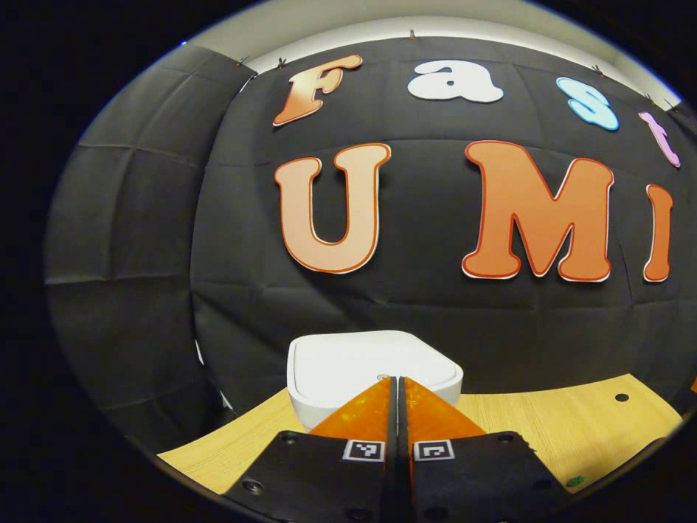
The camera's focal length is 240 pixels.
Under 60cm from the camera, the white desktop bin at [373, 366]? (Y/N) Y
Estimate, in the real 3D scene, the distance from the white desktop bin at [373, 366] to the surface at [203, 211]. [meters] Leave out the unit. 0.749
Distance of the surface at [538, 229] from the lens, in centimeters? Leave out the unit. 33.7
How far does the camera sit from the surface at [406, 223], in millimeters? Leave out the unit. 459
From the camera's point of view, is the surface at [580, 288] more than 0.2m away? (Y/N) Y
